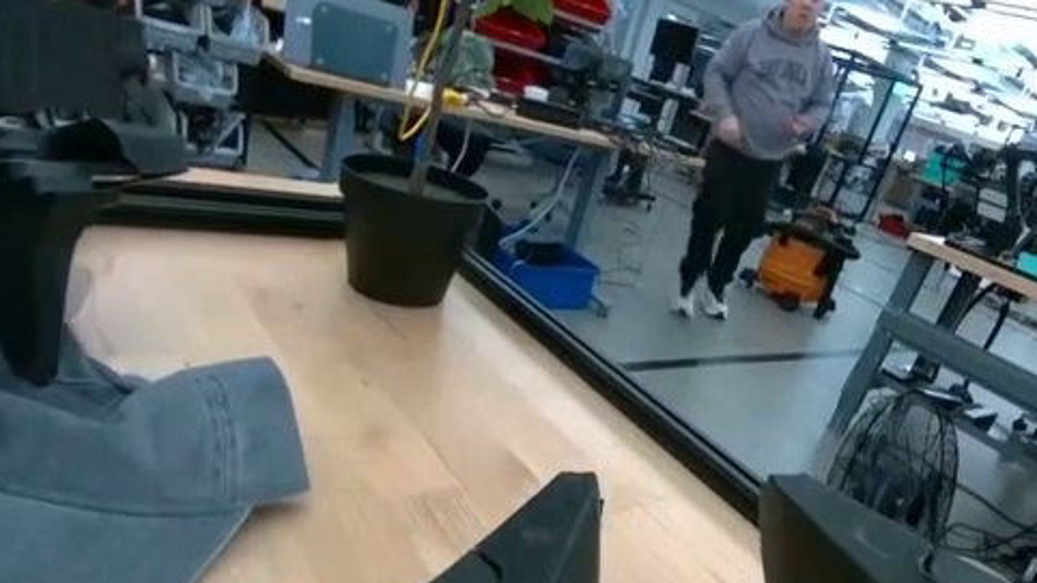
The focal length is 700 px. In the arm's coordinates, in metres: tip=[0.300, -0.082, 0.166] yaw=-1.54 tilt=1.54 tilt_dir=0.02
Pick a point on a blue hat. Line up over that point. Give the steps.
Blue hat: pixel (69, 444)
Where the gripper would land: below the image
Gap right in the image ≈ -0.182 m
Gap up in the image ≈ 0.124 m
Image right, in the arm's axes = (cos(yaw), sin(yaw)) = (cos(-1.54), sin(-1.54)) = (0.031, -1.000)
Image up, in the arm's axes = (-sin(yaw), cos(yaw)) = (1.000, 0.031)
Move = gap right · image right + gap up · image up = -0.182 · (0.031, -1.000) + 0.124 · (1.000, 0.031) = (0.118, 0.186) m
New position = tip + move = (0.300, -0.082) + (0.118, 0.186) = (0.418, 0.104) m
Length of the move = √(0.118² + 0.186²) = 0.220 m
Lined up before the move (within 0.02 m)? 0.220 ≥ 0.02, so no
